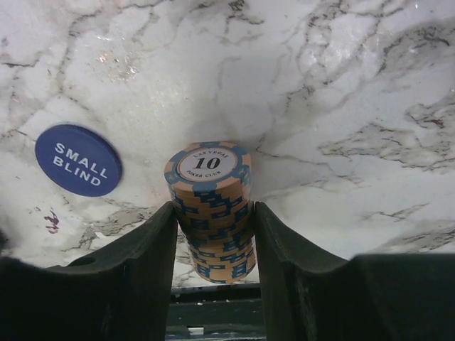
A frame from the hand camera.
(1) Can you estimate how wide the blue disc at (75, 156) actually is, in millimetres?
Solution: About 49 mm
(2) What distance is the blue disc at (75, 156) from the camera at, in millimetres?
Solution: About 155 mm
